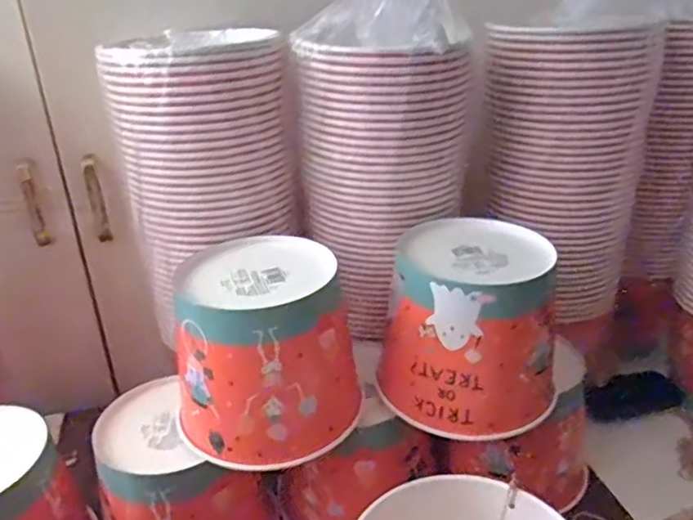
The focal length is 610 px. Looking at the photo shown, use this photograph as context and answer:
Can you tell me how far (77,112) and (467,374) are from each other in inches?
19.66

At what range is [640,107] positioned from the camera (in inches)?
23.19

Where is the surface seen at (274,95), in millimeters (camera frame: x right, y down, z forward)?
(-65, -149, 554)

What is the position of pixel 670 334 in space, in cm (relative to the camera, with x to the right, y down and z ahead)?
(38.0, 8.8, 71.8)

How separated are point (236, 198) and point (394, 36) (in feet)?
0.657

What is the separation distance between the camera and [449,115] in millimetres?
549

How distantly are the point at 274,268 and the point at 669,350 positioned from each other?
50.1 cm

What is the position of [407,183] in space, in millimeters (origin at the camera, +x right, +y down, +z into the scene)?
(56, -70, 565)

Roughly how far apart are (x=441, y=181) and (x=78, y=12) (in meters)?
0.411

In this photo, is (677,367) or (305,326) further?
(677,367)

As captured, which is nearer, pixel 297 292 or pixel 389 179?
pixel 297 292

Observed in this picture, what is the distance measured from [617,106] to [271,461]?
45.1cm

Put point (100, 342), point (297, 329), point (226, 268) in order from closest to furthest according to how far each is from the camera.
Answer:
point (297, 329), point (226, 268), point (100, 342)

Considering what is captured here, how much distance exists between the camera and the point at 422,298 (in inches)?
18.97

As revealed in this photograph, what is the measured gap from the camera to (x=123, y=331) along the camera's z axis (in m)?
0.795

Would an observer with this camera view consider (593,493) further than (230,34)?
Yes

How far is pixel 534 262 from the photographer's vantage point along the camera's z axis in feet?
1.623

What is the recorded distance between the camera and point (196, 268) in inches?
20.78

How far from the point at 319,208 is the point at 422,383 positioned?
0.199 meters

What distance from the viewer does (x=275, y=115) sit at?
560mm

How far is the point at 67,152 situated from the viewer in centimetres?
68.4

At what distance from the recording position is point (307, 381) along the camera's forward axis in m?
0.474

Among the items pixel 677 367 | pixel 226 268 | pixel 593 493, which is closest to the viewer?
pixel 226 268
